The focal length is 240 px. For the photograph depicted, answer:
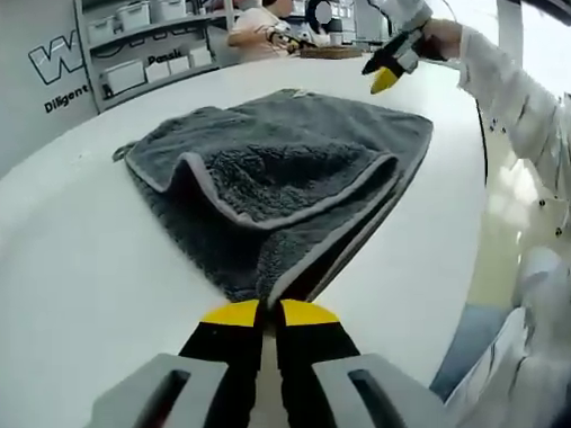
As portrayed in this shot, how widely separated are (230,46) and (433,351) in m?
1.844

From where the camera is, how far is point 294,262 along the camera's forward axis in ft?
0.442

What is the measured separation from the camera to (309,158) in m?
0.186

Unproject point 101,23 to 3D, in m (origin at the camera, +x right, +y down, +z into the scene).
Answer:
(-1.757, -1.831, 1.196)

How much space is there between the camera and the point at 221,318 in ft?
0.295

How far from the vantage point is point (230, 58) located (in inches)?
56.59

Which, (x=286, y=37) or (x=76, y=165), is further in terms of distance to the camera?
(x=286, y=37)

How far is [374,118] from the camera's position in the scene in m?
0.333

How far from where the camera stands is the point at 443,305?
118 millimetres

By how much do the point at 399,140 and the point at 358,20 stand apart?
5544 mm

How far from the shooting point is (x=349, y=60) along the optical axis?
1.004 metres

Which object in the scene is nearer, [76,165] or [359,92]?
[76,165]

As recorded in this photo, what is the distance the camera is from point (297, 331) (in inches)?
3.32

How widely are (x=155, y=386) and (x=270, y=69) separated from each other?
1012 mm

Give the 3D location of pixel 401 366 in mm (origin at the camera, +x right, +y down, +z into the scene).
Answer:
(63, 82, 97)

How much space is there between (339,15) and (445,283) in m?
5.248

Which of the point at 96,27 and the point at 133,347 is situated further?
the point at 96,27
